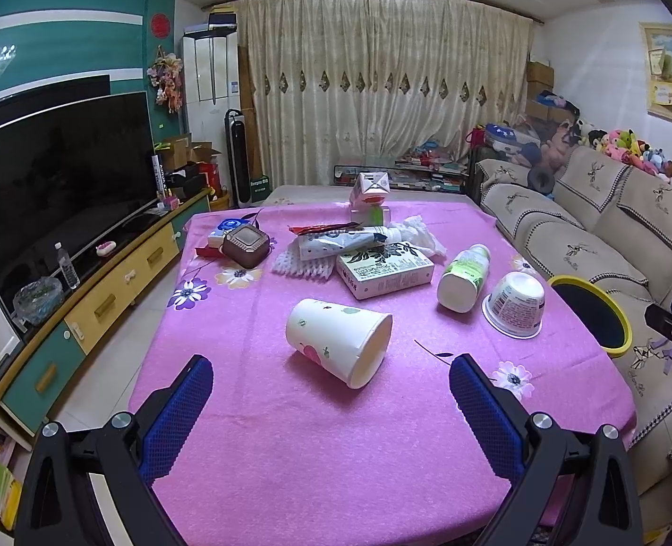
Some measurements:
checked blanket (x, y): can't see any checked blanket
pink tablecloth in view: yes
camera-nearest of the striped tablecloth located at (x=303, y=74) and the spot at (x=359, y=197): not in this picture
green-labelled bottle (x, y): (x=464, y=278)
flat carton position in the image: (x=384, y=273)
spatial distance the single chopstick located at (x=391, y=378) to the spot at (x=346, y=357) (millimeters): can't see any single chopstick
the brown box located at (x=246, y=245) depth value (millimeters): 460
